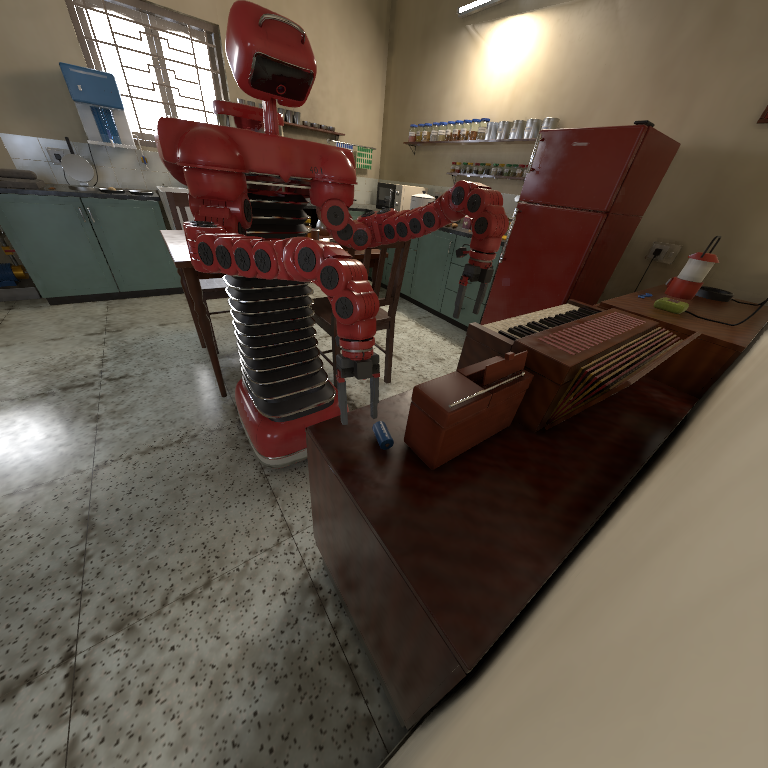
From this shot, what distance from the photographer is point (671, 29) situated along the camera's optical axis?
64.46 inches

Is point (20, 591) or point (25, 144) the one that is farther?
point (25, 144)

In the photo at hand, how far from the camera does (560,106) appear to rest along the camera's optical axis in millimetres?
2130

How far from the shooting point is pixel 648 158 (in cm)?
155.4

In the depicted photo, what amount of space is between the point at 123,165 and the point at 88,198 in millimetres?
660

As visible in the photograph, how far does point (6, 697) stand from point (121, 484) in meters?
0.608

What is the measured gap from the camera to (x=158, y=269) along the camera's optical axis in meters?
2.620

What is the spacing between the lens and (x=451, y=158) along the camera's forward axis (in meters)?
2.952

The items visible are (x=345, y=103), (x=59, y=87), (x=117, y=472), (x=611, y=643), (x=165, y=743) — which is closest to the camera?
(x=611, y=643)

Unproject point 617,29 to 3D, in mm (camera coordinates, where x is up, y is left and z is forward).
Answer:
(2205, -1452, 1802)

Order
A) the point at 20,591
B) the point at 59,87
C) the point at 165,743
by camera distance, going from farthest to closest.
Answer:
the point at 59,87, the point at 20,591, the point at 165,743

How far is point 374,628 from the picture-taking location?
66.2cm

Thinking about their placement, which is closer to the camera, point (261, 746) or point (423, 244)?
point (261, 746)

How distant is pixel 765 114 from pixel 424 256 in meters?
2.079

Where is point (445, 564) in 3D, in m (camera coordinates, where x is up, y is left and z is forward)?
(-0.284, -0.097, 0.457)

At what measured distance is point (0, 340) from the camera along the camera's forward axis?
1.913m

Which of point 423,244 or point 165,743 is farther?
point 423,244

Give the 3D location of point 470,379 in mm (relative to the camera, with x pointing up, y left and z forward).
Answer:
(10, -192, 643)

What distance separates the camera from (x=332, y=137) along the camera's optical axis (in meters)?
3.351

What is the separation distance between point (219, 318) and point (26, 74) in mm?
2056

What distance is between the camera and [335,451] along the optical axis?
62.2 cm

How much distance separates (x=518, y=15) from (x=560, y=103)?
0.780m

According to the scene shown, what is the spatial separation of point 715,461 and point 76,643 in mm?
1365
